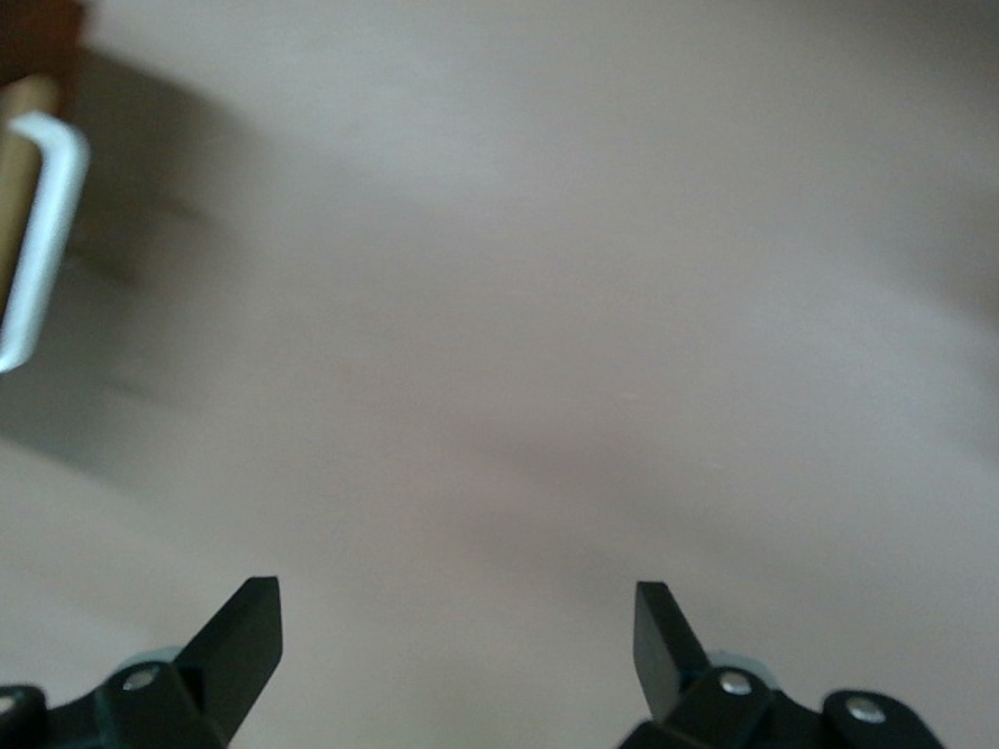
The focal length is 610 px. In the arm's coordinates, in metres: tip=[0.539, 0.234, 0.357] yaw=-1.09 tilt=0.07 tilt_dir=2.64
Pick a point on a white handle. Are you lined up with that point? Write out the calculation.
White handle: pixel (64, 149)
Where the gripper would land: (511, 381)
Offset right in the picture ~ -0.269 m
Offset up in the picture ~ 0.170 m
Picture right, in the arm's axes = (cos(yaw), sin(yaw)) = (cos(-1.09), sin(-1.09)) = (0.462, -0.887)
Picture up, in the arm's axes = (-sin(yaw), cos(yaw)) = (0.887, 0.462)
Move = offset right * picture right + offset up * picture up = -0.269 * (0.462, -0.887) + 0.170 * (0.887, 0.462) = (0.027, 0.317) m
Target = tip + move = (0.539, 0.234) + (0.027, 0.317) = (0.566, 0.551) m
Distance to move = sqrt(0.027**2 + 0.317**2) = 0.318 m
Lined up (within 0.02 m)? 0.318 >= 0.02, so no
